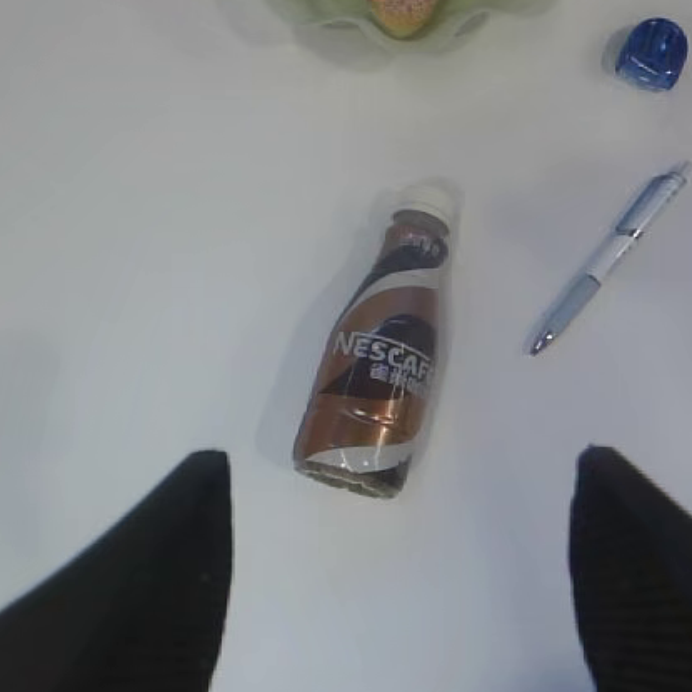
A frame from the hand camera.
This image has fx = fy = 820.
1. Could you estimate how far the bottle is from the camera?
38.3cm
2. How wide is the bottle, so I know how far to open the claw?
5.3cm
